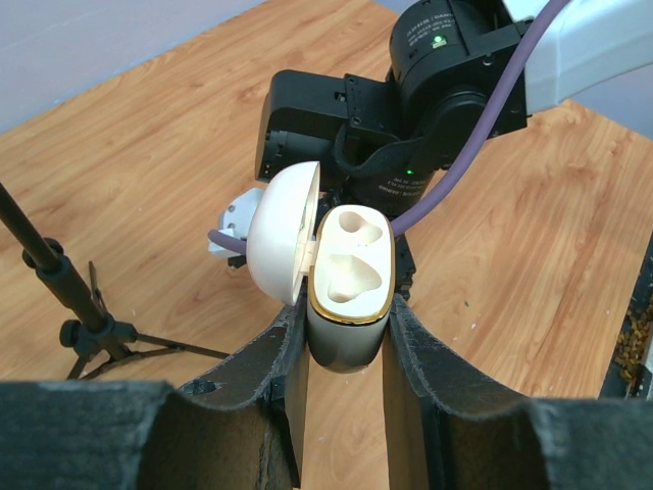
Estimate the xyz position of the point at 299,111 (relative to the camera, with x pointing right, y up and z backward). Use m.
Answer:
(-0.015, 0.074, -0.248)

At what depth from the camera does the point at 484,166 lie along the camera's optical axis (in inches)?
23.17

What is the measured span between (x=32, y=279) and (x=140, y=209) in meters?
0.121

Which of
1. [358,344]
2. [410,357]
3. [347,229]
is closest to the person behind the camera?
[410,357]

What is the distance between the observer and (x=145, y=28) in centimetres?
61.8

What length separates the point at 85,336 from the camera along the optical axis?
33.8 centimetres

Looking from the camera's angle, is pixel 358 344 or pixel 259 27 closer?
pixel 358 344

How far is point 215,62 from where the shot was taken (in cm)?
65.7

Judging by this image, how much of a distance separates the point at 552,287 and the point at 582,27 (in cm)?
35.0

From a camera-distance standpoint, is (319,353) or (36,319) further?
(36,319)

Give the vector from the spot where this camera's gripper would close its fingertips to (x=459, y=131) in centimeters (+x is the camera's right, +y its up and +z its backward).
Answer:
(6.2, 7.8, -7.8)

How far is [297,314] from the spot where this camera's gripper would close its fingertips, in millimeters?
33

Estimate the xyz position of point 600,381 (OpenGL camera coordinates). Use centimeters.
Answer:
(27.8, -13.8, -42.7)

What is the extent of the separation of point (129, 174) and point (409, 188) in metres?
0.369

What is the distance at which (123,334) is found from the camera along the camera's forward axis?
34.8 cm

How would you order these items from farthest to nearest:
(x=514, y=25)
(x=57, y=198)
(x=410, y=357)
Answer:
1. (x=57, y=198)
2. (x=514, y=25)
3. (x=410, y=357)

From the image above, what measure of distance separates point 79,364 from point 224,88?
0.423 m

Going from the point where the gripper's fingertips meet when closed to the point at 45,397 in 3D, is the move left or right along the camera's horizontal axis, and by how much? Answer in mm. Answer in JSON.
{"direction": "left", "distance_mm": 29}

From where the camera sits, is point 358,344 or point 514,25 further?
point 514,25

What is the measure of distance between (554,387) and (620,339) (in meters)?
0.119

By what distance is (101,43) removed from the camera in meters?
0.581

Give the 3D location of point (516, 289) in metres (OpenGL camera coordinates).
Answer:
(0.213, -0.050, -0.481)

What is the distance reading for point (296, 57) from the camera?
0.686m

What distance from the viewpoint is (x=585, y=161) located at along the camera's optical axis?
2.028 ft

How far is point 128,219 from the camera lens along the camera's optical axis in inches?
19.12

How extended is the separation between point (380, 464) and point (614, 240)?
410mm

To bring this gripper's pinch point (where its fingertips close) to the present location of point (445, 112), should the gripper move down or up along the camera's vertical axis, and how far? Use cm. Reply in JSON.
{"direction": "up", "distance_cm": 8.5}
